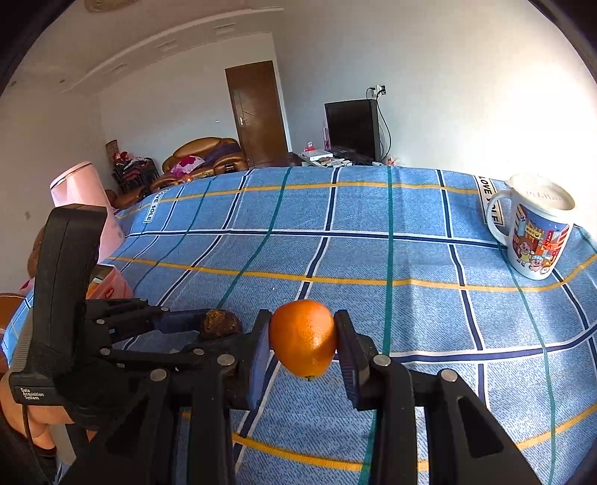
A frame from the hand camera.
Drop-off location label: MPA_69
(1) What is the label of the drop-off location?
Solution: It is MPA_69.
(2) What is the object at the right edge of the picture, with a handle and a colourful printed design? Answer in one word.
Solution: Mug
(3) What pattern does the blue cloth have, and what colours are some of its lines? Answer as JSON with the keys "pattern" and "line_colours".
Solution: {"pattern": "plaid", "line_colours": ["yellow", "green", "white", "dark blue"]}
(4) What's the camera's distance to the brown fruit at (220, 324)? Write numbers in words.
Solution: seventeen centimetres
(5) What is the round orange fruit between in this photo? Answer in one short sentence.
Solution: The orange fruit is between the two black gripper jaws.
